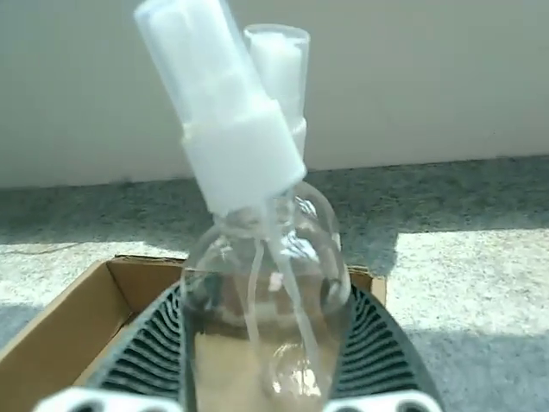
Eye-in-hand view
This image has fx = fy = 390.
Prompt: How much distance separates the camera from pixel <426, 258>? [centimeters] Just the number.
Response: 23.5

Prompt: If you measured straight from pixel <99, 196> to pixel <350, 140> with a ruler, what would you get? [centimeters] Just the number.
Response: 25.0

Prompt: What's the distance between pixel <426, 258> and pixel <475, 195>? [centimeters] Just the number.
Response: 8.6

